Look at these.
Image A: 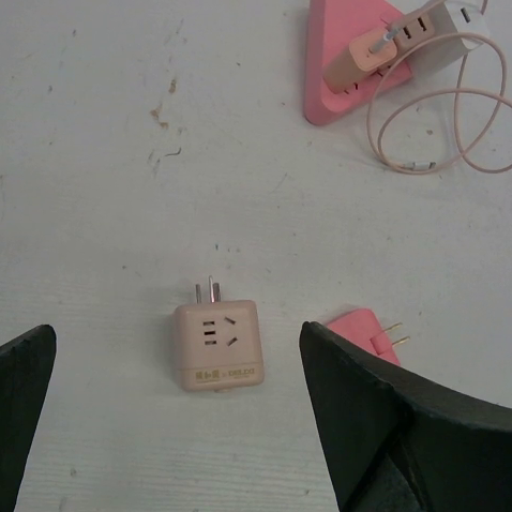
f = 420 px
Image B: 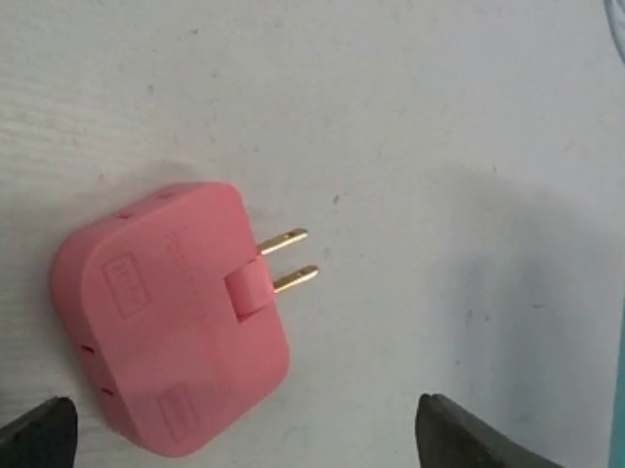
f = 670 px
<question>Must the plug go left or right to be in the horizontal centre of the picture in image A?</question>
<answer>left</answer>
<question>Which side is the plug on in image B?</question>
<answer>left</answer>
